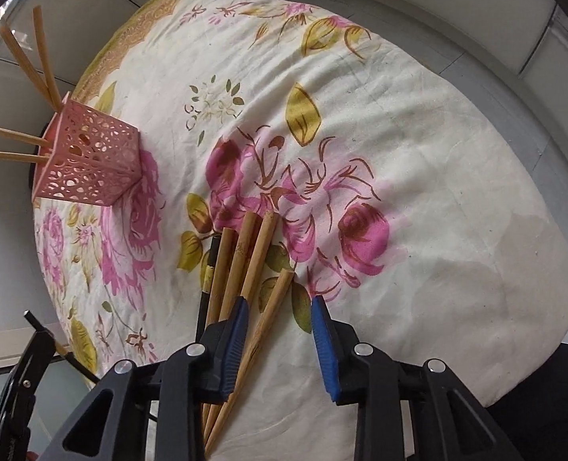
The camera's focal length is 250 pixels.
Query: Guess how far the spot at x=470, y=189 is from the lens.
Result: 112 mm
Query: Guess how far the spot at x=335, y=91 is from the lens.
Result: 146 mm
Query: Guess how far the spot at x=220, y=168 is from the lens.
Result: 172 mm
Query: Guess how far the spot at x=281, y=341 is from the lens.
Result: 149 mm
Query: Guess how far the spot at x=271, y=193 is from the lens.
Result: 158 mm
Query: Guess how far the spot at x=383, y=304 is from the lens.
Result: 128 mm
